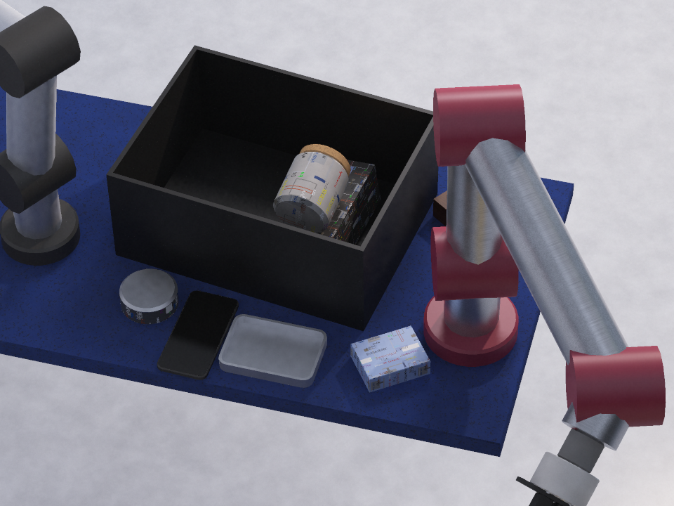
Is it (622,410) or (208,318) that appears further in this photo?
(208,318)

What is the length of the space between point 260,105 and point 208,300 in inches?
13.58

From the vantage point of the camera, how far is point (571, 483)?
2.840 meters

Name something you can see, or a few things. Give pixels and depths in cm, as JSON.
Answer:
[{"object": "tray", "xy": [273, 351], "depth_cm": 323.9}, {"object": "jar", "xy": [312, 188], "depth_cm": 323.5}]

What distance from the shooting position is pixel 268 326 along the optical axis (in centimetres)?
326.9

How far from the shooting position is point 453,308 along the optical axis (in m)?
3.182

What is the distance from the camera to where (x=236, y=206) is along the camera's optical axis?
135.30 inches

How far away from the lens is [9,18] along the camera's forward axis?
309.8 cm

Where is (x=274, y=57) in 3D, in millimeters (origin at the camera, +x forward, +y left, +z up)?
(4709, 130, 407)

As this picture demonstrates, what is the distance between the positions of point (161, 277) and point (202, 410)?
0.813 meters

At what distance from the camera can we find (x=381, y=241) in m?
3.220

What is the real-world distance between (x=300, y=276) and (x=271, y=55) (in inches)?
60.83

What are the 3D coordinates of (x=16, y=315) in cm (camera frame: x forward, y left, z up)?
(329.5, 46.8, -9.1)

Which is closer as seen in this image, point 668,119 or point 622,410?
point 622,410

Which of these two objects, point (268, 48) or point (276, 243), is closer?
point (276, 243)

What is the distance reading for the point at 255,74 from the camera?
341.9 centimetres

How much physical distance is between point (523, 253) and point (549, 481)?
0.297 metres

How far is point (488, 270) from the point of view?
10.185 feet
